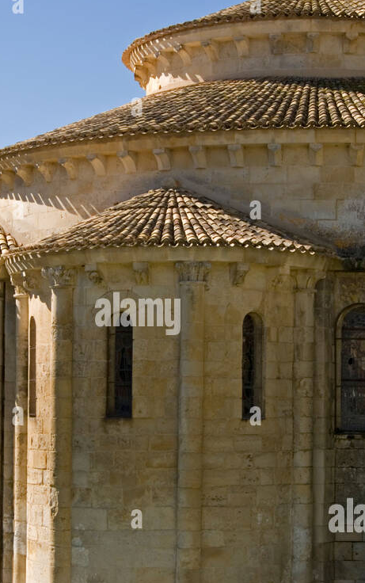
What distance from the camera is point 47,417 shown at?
19721 mm

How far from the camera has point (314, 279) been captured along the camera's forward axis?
20.2 meters

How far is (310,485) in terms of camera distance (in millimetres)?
19894

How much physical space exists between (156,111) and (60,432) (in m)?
6.42

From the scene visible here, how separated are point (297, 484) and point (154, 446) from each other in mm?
2643

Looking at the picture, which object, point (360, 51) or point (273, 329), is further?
point (360, 51)

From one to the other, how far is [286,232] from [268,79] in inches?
172

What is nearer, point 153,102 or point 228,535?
point 228,535

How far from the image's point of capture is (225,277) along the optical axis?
62.7 feet

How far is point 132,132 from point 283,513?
7.10m

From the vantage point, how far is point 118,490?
19006 mm

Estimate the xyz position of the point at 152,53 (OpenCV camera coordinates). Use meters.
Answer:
(-0.65, -5.08, 25.44)

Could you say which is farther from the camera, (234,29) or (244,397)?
(234,29)

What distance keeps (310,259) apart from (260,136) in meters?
2.26

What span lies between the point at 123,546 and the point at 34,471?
7.45 ft

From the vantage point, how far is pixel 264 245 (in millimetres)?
18890

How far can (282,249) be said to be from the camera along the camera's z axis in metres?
19.1

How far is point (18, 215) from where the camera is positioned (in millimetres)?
23499

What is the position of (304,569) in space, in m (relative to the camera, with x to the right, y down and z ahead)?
(2.04, 4.65, 19.54)

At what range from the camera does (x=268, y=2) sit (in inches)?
969

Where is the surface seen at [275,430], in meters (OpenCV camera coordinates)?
(1.54, 2.32, 19.57)
